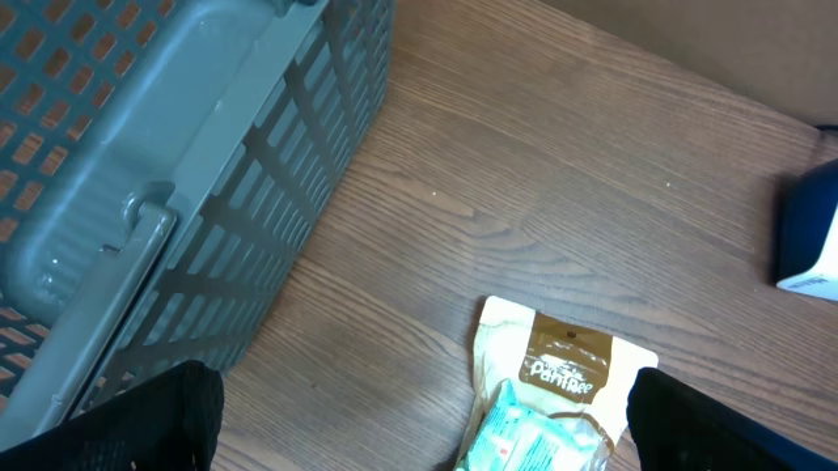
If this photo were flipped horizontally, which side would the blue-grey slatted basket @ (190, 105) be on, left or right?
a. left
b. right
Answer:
b
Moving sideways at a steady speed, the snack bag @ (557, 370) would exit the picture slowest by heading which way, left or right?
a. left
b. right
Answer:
a
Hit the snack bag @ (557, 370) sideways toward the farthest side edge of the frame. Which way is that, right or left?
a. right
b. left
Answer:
b
